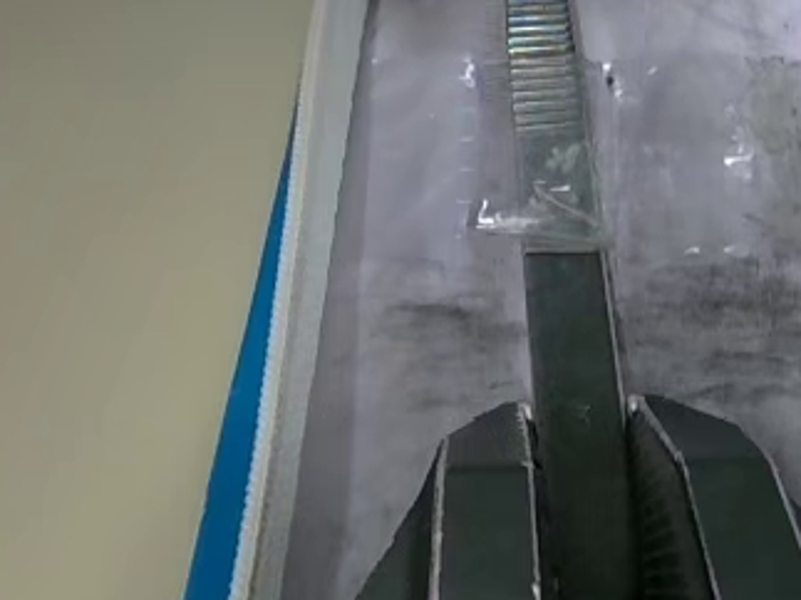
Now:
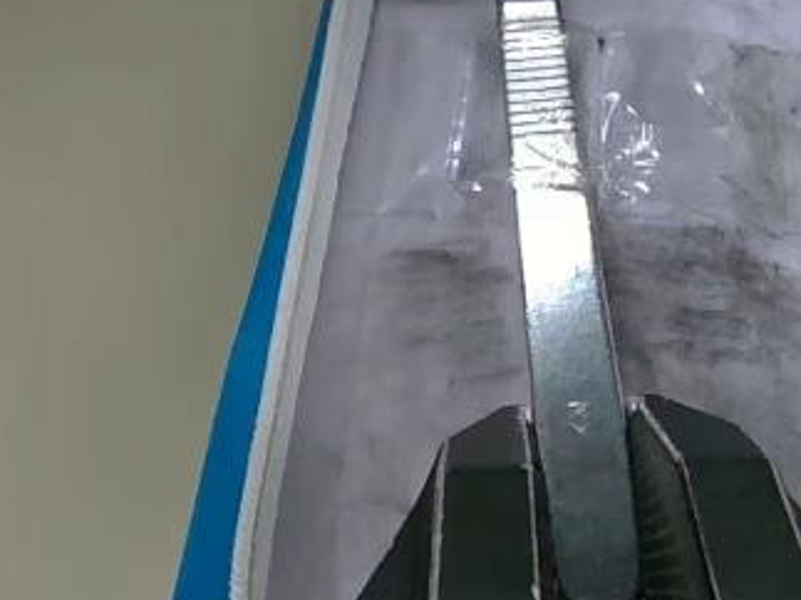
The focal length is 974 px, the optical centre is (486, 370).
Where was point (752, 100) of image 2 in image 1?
[774, 118]
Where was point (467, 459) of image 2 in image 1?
on the gripper
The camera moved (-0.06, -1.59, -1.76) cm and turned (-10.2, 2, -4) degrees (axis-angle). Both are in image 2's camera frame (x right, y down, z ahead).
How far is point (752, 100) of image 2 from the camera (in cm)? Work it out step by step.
In image 1: (774, 118)
Lens distortion: small
Without the rotation = (774, 118) rotated by (10.2, -2, 4) degrees = (778, -53)
Parallax in y = -53 − 100 = -153 px
Pixels from centre = -53 − 370 = -423 px
Depth = (focal length × move down − pixels from centre × move ahead) / parallax = (974 × (-1.59) − (-423) × (-1.76)) / (-153) = (-1548.66 − 744.48) / (-153) = -2293.14 / (-153) = 15.0 cm
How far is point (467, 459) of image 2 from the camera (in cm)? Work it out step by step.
In image 1: it moves with the camera, so can't triangulate
Depth ≈ 8.1 cm
